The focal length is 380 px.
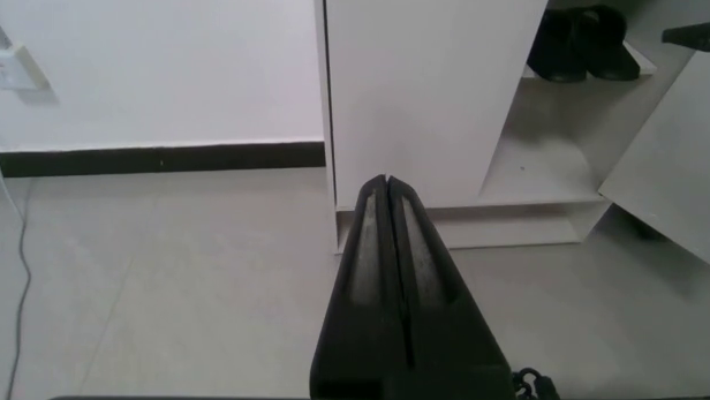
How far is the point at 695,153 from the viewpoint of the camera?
1.458 feet

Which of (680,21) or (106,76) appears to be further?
(106,76)

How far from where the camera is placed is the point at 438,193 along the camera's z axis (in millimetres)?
541

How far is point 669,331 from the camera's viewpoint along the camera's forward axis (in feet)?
1.86

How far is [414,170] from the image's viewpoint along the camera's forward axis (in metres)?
0.50

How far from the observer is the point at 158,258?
0.63 meters

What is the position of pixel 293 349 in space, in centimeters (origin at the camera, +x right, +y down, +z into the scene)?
(-9.1, 21.9, 54.1)

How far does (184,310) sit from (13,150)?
48.0 cm

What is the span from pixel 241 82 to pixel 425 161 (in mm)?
356

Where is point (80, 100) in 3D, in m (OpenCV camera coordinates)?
(-0.478, -0.172, 0.644)

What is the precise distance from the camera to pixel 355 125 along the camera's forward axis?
44.3 centimetres

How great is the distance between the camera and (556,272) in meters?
0.63

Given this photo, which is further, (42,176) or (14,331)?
(42,176)

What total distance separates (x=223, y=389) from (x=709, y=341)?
723 mm

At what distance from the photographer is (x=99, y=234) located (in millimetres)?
660

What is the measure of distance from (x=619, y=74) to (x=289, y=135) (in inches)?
20.60

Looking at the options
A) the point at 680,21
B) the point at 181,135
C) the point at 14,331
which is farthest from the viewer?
the point at 181,135

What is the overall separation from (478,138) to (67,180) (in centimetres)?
77.8

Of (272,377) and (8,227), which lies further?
(8,227)

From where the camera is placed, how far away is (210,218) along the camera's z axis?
2.250 feet

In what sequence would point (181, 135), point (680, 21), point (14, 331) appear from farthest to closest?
point (181, 135) → point (14, 331) → point (680, 21)

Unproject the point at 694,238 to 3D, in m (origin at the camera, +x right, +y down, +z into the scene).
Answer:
(0.439, 0.049, 0.477)

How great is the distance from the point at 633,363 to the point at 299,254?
53.5 centimetres
